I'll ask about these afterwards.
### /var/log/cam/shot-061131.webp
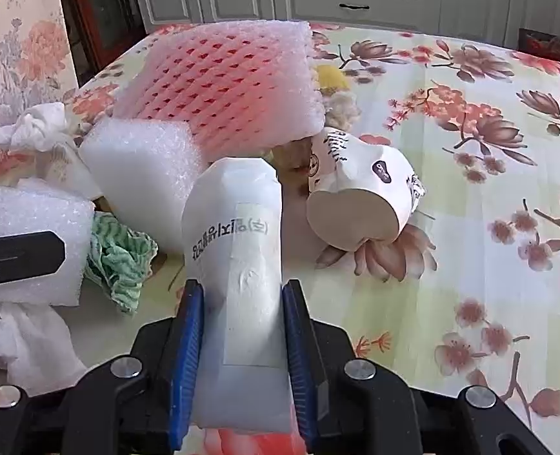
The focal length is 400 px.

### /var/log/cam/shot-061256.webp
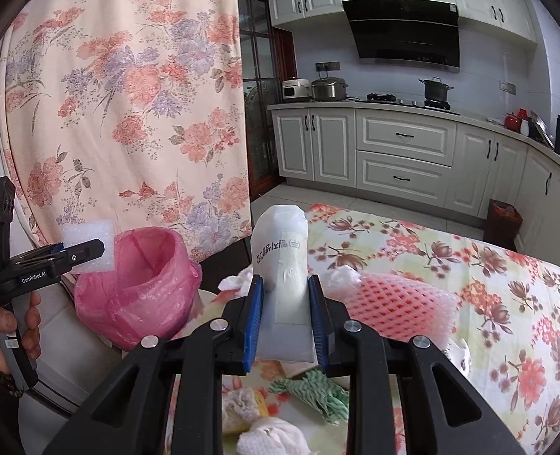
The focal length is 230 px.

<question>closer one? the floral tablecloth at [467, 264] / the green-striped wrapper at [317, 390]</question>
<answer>the green-striped wrapper</answer>
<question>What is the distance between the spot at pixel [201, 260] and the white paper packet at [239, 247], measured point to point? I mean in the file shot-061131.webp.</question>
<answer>approximately 1.5 cm</answer>
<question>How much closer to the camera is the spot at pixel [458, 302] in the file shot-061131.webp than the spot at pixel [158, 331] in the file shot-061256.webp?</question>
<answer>8.2 cm</answer>
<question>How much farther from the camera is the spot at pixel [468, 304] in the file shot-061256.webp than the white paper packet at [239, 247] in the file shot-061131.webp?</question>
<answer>12.9 cm</answer>
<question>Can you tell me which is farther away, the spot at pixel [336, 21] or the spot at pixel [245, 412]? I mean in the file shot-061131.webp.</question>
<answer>the spot at pixel [336, 21]</answer>
